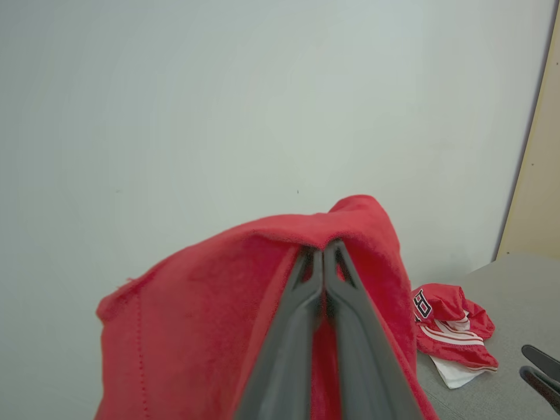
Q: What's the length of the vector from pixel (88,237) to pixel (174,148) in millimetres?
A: 204
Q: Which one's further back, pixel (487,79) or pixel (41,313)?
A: pixel (487,79)
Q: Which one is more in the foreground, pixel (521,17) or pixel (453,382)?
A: pixel (453,382)
